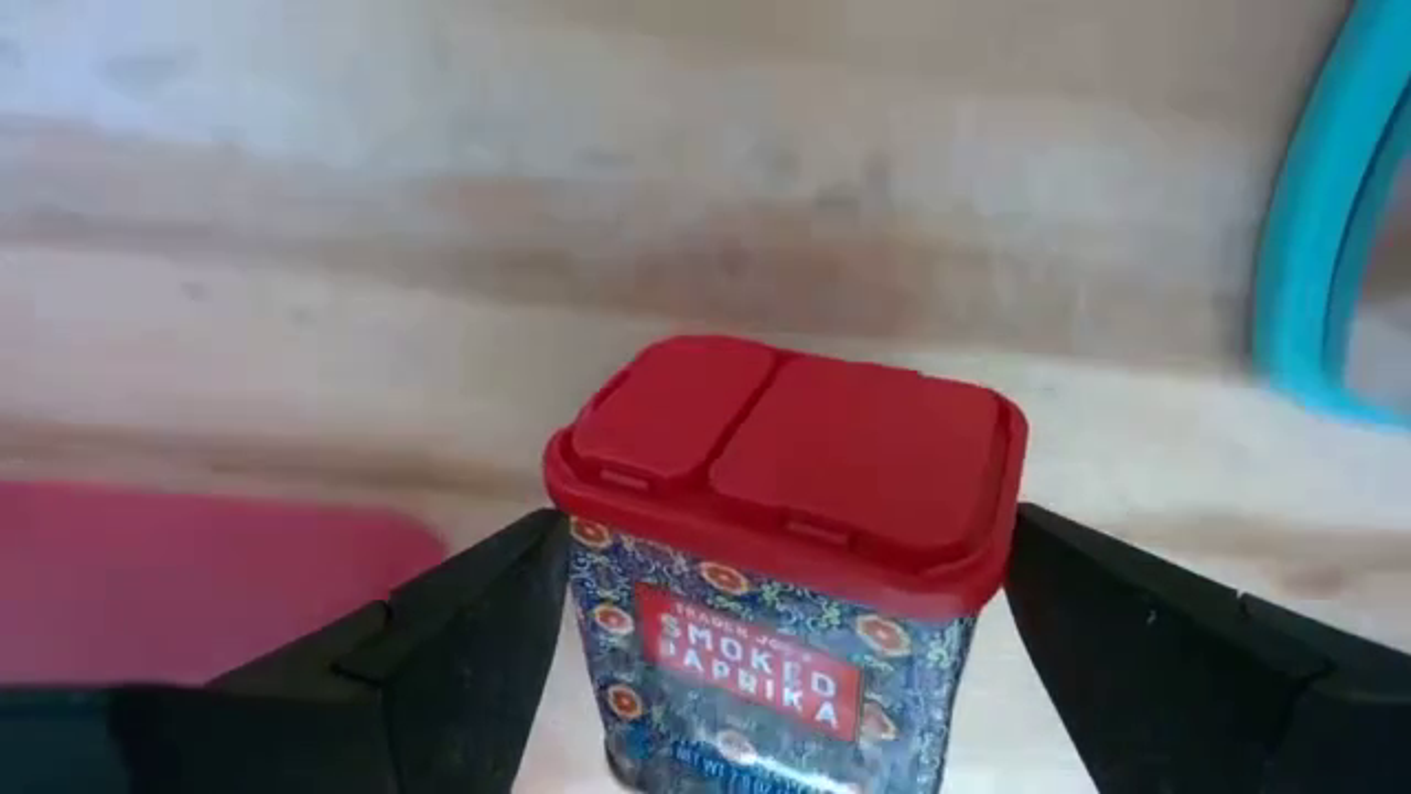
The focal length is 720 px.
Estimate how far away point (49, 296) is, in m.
0.12
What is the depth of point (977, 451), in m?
0.10
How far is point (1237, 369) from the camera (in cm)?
13.9
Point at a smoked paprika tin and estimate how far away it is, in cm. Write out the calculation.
Pixel: (785, 484)
Edges: (571, 548), (977, 609)
Span in the image = √((977 − 571)² + (609 − 548)²) = 411 px
Actual span ≈ 5.6 cm
Depth = focal length × actual span / span in the image = 720 × 5.6 / 411 = 9.8 cm
